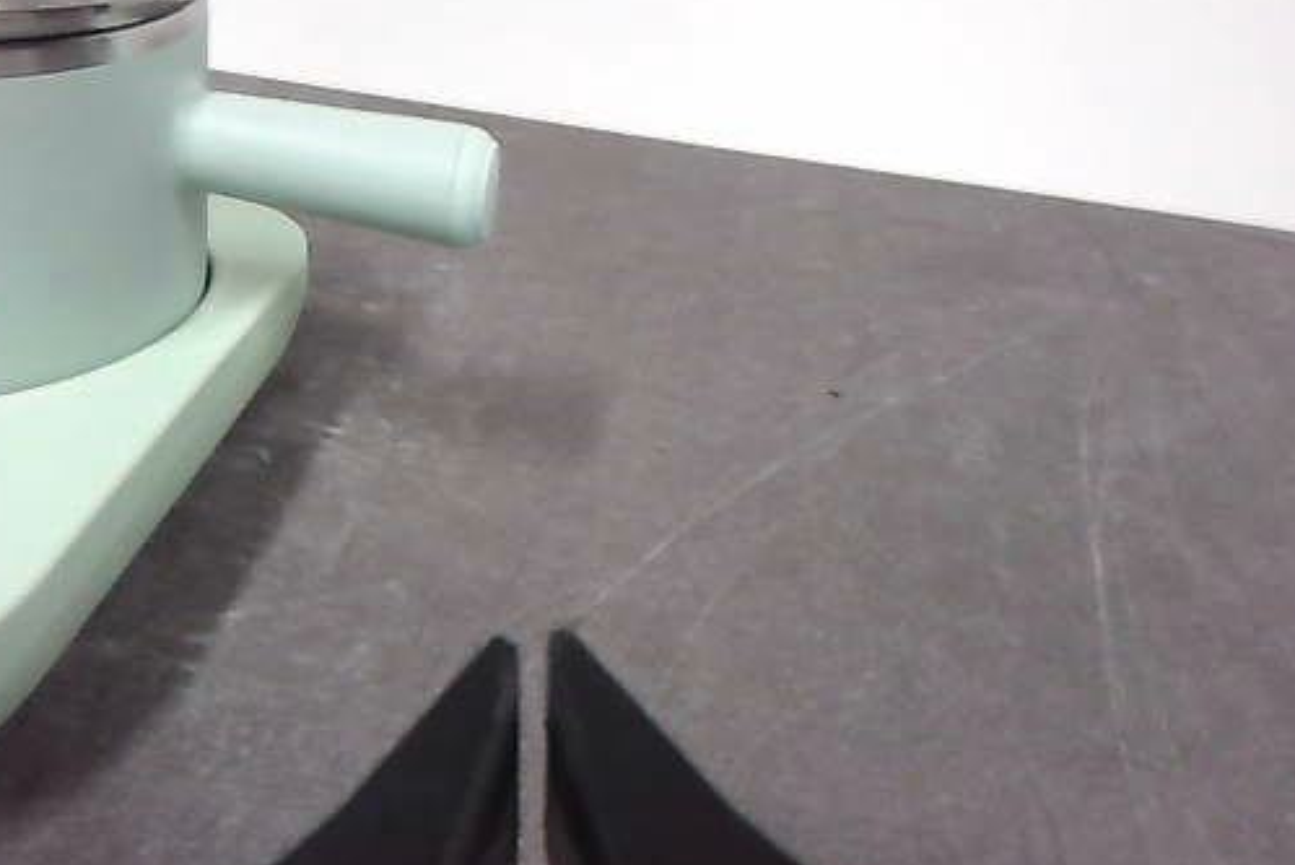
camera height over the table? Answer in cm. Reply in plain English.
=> The camera is at 21.8 cm.
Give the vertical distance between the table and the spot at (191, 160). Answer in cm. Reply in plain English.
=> Its height is 10.7 cm.
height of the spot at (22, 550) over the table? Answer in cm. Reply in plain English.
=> Its height is 5.6 cm.
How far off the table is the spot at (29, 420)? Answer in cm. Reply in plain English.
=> Its height is 5.6 cm.
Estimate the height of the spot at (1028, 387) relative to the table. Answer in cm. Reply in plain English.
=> It's 0.0 cm up.
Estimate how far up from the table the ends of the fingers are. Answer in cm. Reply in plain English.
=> The drop is 13.0 cm.
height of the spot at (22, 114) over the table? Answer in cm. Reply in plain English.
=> It's 12.6 cm up.
